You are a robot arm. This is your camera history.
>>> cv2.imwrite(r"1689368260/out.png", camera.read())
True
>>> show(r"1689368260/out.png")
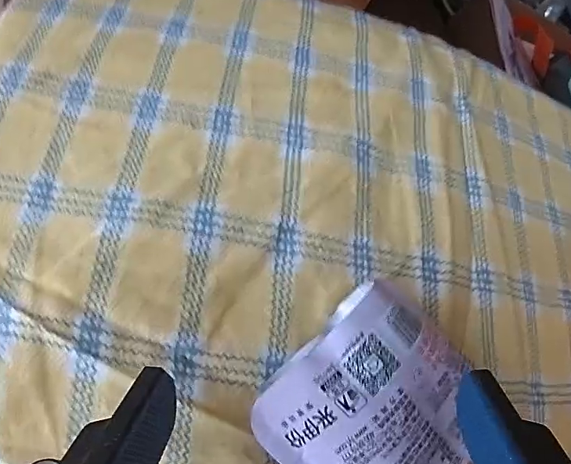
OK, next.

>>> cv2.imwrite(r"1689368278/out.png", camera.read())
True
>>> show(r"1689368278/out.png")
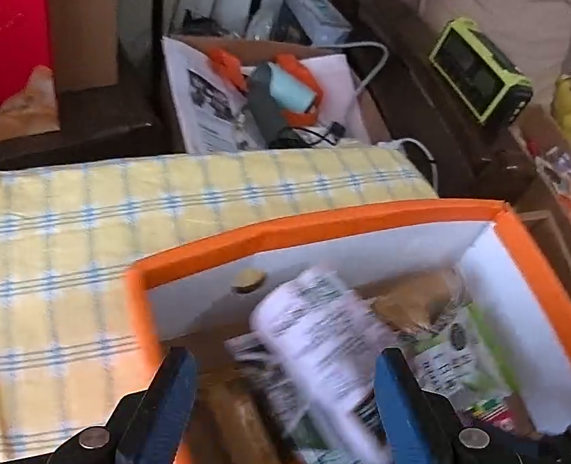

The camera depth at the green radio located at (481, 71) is 48 centimeters.
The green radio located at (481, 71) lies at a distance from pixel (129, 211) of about 47 centimeters.
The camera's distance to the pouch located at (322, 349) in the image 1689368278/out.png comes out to 18 centimeters.
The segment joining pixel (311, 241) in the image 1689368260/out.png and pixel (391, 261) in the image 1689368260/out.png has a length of 3 centimeters.
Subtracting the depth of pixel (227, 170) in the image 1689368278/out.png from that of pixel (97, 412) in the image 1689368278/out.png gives -12 centimeters.
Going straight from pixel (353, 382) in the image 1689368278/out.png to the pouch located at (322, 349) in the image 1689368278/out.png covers 2 centimeters.
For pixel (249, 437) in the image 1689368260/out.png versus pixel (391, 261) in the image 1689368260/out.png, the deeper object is pixel (391, 261) in the image 1689368260/out.png.
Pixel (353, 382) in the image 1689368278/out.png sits 18 centimeters from the camera.
